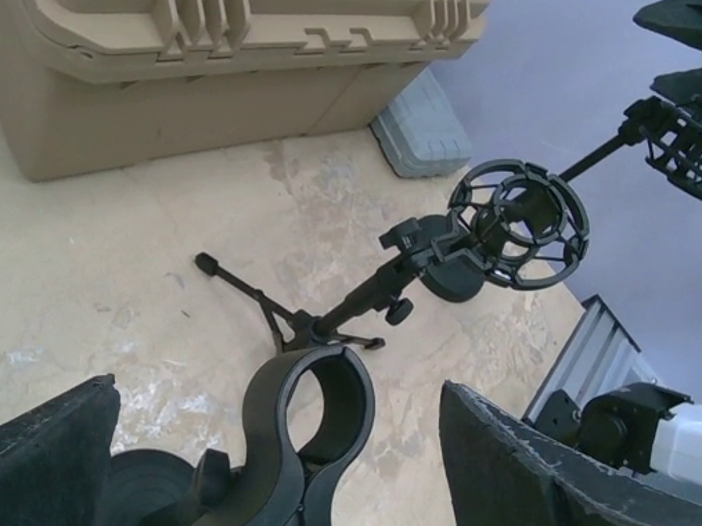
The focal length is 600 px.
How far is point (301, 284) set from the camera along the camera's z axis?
1.886 feet

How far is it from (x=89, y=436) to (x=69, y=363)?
1.095ft

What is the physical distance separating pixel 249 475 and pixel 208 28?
28.2 cm

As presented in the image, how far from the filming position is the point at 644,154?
75.2 centimetres

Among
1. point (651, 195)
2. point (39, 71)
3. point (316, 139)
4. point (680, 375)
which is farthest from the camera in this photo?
point (680, 375)

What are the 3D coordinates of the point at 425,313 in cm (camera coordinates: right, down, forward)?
(7.9, 5.6, 65.4)

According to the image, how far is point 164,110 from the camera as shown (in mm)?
457

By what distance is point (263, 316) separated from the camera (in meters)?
0.533

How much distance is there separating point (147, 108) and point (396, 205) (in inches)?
13.47

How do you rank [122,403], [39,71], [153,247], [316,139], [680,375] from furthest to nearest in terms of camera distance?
[680,375] > [316,139] > [153,247] > [122,403] > [39,71]

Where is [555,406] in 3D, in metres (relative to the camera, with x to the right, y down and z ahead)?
(0.233, 0.165, 0.689)

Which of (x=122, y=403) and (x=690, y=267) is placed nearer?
(x=122, y=403)

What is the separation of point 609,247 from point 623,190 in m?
0.081

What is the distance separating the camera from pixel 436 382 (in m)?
0.615

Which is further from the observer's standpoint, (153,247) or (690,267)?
(690,267)

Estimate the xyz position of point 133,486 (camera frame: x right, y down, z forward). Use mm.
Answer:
(-149, 153, 389)

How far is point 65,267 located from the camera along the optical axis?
449mm

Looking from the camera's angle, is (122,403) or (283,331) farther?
(283,331)

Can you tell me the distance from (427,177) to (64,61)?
0.505m

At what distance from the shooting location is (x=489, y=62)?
0.806 meters

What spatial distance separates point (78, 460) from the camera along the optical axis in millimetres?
115

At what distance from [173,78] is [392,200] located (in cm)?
34.4

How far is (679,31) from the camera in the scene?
452mm
